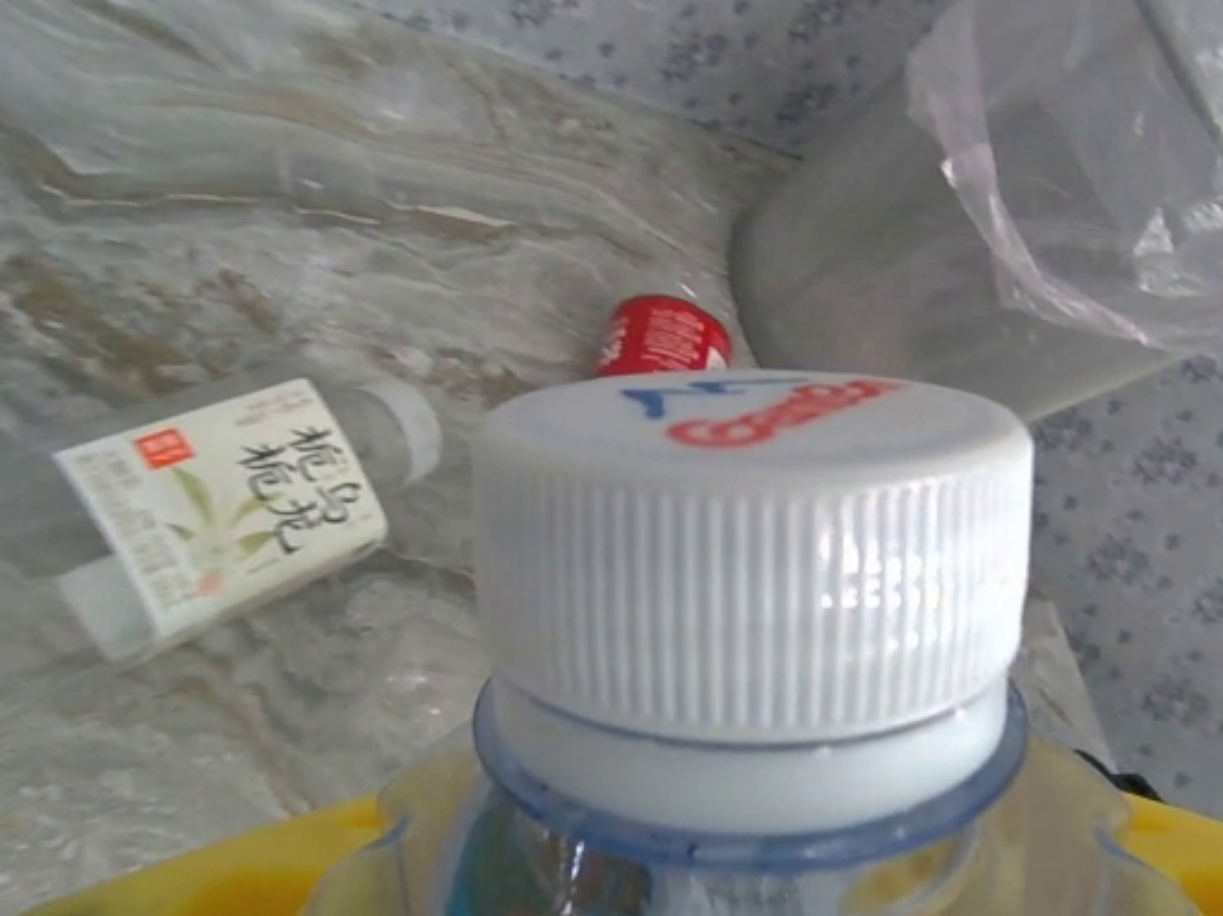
Q1. To end up at the white label at <227, 503>, should the white cap at <729, 558> be nudged left or right?
a) left
b) right
A1. a

Q2. With fingers that open to 32 millimetres, is the white label at <227, 503> narrow enough for the gripper to close around it?
a) No
b) Yes
A2. a

